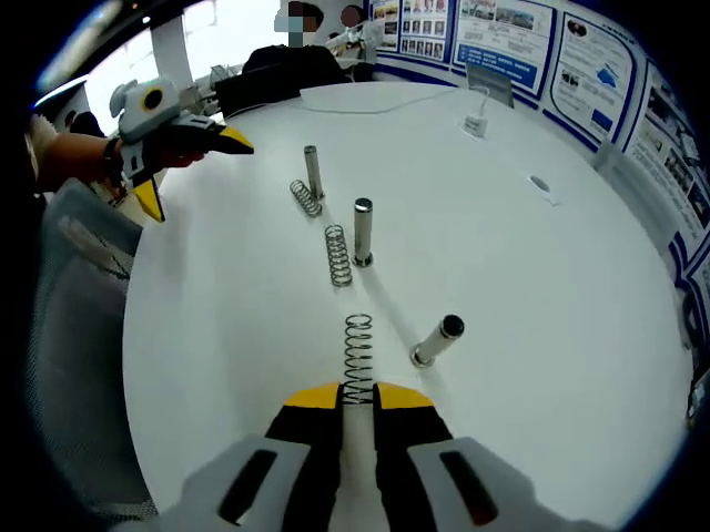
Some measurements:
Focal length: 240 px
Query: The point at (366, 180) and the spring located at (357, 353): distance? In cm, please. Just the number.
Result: 18.7
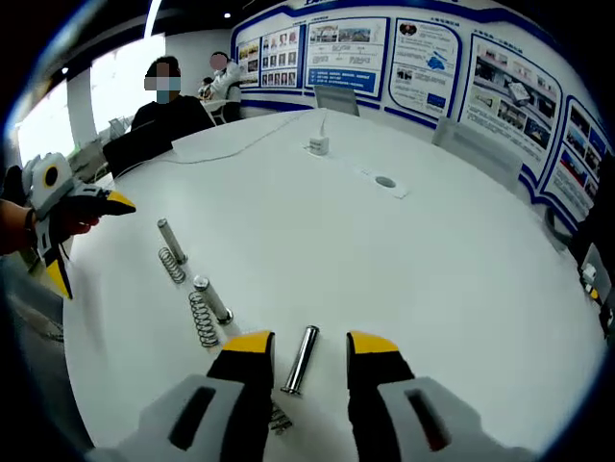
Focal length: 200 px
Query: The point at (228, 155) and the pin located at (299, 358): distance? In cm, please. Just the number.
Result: 43.5
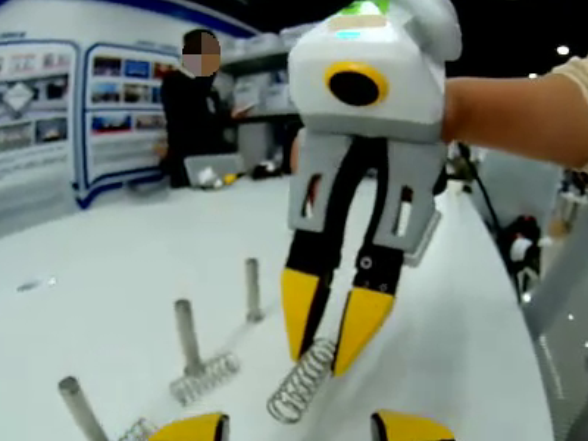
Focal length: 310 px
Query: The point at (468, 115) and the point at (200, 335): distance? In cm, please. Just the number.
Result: 28.1
